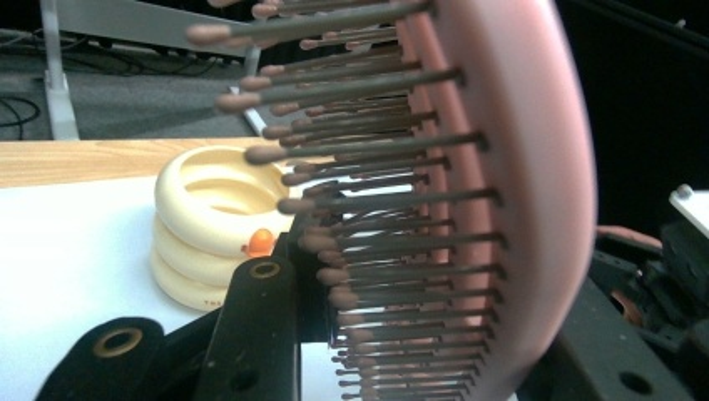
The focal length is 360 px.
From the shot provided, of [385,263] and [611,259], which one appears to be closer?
[385,263]

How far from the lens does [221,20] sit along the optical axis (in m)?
1.566

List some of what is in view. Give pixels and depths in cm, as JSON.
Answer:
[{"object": "holder", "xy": [219, 224], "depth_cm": 22.7}, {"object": "brush", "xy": [467, 208], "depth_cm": 5.5}]

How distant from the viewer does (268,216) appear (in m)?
0.244

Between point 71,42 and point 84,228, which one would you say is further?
point 71,42

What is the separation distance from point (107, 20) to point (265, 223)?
5.175 feet

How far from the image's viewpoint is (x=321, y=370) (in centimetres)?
28.0

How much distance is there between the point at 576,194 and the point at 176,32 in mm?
1803

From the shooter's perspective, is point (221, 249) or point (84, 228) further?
point (84, 228)

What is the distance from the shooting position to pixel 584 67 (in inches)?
38.64

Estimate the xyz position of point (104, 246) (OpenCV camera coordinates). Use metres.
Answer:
(-0.202, 0.037, 0.291)

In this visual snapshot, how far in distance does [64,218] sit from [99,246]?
42 mm

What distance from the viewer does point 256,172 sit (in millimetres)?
294

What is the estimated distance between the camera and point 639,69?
89.8 centimetres

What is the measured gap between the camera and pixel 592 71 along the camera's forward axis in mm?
970

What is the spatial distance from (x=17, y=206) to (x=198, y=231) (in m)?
0.183

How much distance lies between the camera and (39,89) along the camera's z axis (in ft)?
4.504

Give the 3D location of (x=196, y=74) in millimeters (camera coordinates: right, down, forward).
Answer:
(-848, -681, 1939)
